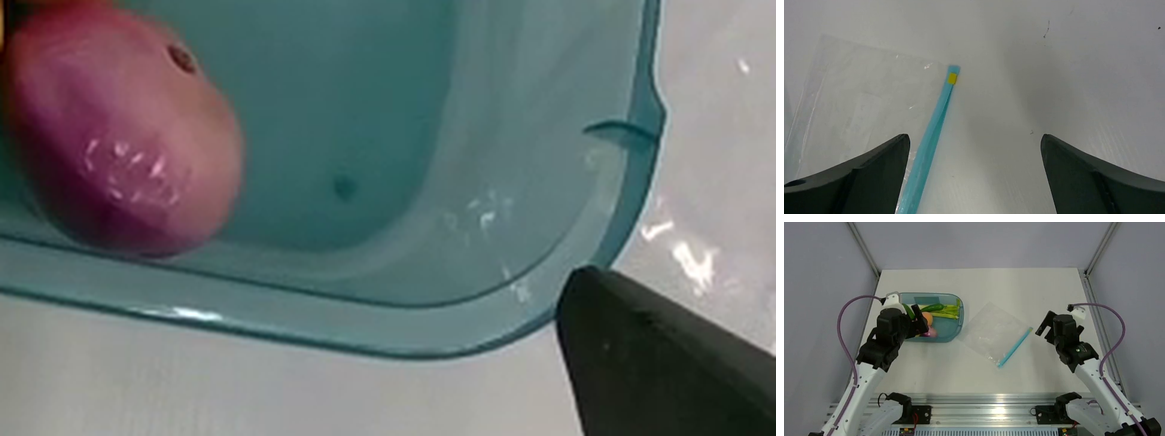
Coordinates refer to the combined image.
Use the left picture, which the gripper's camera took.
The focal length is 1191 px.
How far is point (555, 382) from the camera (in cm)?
40.7
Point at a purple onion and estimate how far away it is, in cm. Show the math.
Pixel: (130, 130)
Edges: (19, 26), (218, 227)
Apparent size = sqrt((218 - 19)^2 + (227 - 26)^2) = 283 px
Physical size ≈ 7.7 cm
Depth = focal length * physical size / apparent size = 1191 * 7.7 / 283 = 32.4 cm
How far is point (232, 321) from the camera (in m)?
0.295
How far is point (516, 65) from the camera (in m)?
0.412
